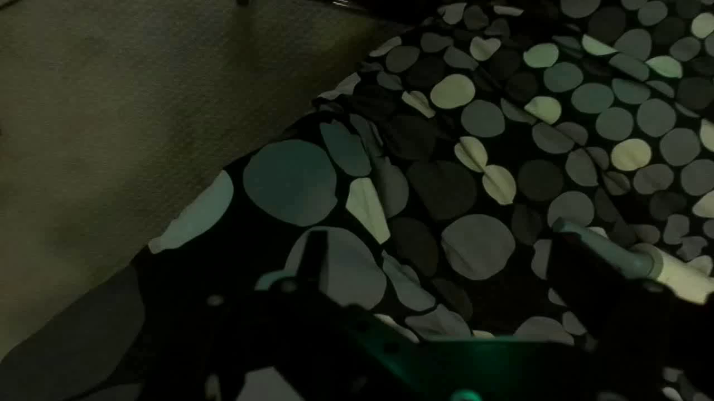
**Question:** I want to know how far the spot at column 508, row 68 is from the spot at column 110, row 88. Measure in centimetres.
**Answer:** Approximately 101.2 cm.

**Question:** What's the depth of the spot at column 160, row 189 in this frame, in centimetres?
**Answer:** Approximately 113.5 cm.

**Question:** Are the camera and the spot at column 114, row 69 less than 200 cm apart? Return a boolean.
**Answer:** True

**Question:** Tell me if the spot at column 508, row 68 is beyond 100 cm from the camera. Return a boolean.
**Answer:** False

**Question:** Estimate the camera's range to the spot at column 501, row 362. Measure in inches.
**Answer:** Approximately 3.5 in.

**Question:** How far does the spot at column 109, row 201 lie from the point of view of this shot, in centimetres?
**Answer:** Approximately 112.5 cm.

